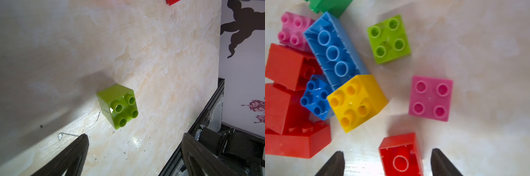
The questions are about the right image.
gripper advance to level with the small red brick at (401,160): 1.4 cm
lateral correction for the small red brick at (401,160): right
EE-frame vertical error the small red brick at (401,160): 2.2 cm down
